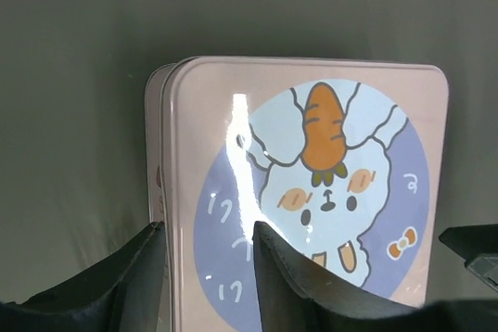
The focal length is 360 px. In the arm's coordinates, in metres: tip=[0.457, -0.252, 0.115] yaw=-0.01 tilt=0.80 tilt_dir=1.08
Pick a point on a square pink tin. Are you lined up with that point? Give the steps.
Square pink tin: pixel (322, 150)
Where the gripper would land if lowered vertically: (179, 211)
Error right in the picture ≈ 0.083 m
Error up in the picture ≈ 0.027 m
Picture right, in the arm's axes = (cos(yaw), sin(yaw)) = (cos(-0.01), sin(-0.01)) = (1.000, -0.010)
Picture up, in the arm's axes = (-sin(yaw), cos(yaw)) = (0.010, 1.000)
Move = error right · picture right + error up · picture up = 0.083 · (1.000, -0.010) + 0.027 · (0.010, 1.000) = (0.083, 0.026) m
Goal = tip + move = (0.457, -0.252) + (0.083, 0.026) = (0.540, -0.226) m
Length of the move = √(0.083² + 0.026²) = 0.087 m
Lined up (within 0.02 m)? 0.087 ≥ 0.02, so no
